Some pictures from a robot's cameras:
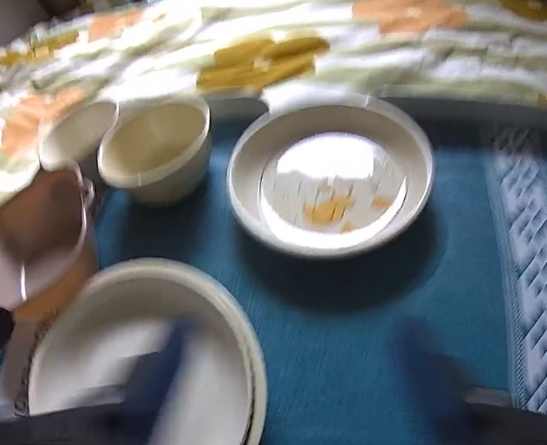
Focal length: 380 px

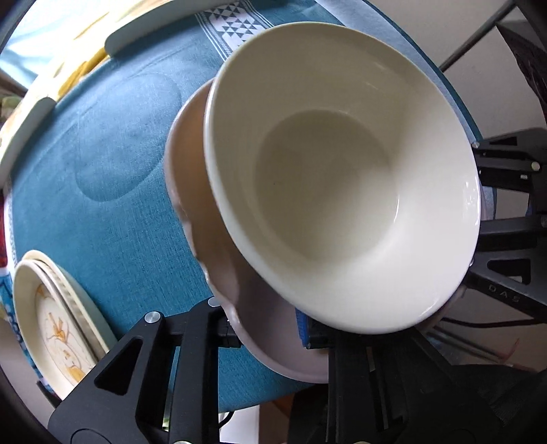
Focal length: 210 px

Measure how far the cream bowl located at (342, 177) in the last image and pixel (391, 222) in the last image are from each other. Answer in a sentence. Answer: The actual distance between the cream bowl located at (342, 177) in the last image and pixel (391, 222) in the last image is close to 4.0 cm.
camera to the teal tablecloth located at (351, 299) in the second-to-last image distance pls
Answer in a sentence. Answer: Judging by eye, the teal tablecloth located at (351, 299) in the second-to-last image is 25.4 cm from the camera.
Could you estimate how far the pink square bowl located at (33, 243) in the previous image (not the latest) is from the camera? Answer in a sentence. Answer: The estimated depth of the pink square bowl located at (33, 243) in the previous image (not the latest) from the camera is 33.1 cm.
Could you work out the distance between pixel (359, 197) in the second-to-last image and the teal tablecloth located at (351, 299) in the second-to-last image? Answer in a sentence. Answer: distance from pixel (359, 197) in the second-to-last image to the teal tablecloth located at (351, 299) in the second-to-last image is roughly 8.3 cm
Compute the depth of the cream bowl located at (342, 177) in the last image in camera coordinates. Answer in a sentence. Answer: The range from the camera to the cream bowl located at (342, 177) in the last image is 11.5 cm.
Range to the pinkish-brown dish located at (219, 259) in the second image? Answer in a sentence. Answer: Judging by eye, the pinkish-brown dish located at (219, 259) in the second image is 7.8 cm from the camera.
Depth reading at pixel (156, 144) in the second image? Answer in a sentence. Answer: Pixel (156, 144) in the second image has a depth from the camera of 13.5 cm.
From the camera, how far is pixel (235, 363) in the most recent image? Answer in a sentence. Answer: Looking through the camera, pixel (235, 363) in the most recent image is about 12.0 cm away.
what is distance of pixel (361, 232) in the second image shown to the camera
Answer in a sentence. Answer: From where the picture was taken, pixel (361, 232) in the second image shown is about 11.0 cm away.
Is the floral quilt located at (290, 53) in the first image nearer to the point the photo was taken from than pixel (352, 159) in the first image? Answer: no
